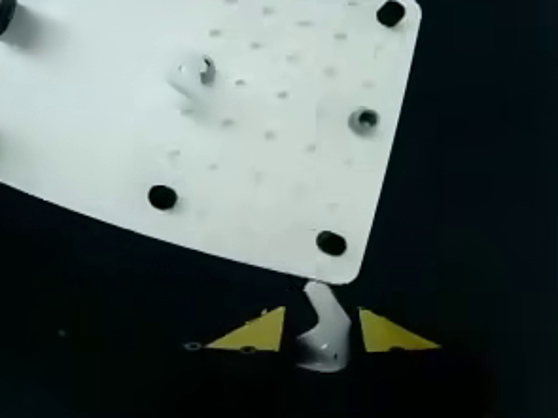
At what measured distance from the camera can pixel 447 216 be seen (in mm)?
208

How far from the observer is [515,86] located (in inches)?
8.28

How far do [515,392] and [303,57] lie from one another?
0.263 m

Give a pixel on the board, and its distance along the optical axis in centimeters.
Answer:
[91,121], 17.2 centimeters

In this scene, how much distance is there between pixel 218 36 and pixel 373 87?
0.266 ft

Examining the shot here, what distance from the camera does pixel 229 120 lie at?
18.1 cm

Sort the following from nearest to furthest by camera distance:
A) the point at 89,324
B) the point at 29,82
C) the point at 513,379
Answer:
the point at 29,82 < the point at 89,324 < the point at 513,379

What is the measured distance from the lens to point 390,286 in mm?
206

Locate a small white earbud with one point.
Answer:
(330, 328)

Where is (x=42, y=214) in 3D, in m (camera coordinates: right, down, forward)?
(-0.121, 0.006, 0.178)

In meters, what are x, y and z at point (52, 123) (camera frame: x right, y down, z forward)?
(-0.112, -0.038, 0.169)

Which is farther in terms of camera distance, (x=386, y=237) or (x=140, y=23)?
(x=386, y=237)

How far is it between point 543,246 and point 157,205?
0.768ft

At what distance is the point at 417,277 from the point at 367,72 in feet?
0.371

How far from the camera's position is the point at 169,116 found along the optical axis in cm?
17.7

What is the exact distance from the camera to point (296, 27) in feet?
0.593

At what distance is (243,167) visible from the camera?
18.3 centimetres

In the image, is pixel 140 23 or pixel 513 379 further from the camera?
pixel 513 379

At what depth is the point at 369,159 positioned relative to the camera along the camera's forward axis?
0.192 meters
